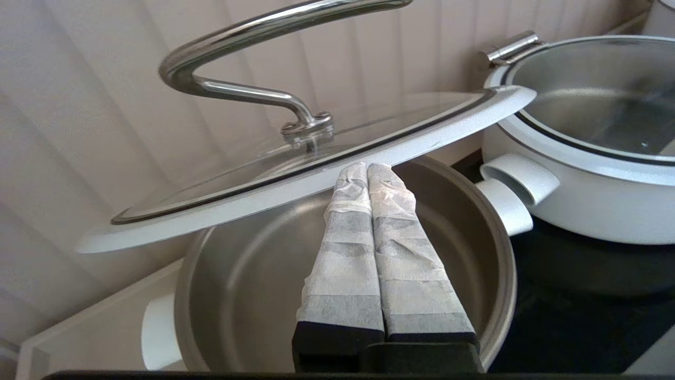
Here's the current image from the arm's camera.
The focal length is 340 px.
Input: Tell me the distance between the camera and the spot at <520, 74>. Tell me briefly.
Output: Maybe 468 millimetres.
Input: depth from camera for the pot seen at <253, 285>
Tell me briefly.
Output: Roughly 417 millimetres.
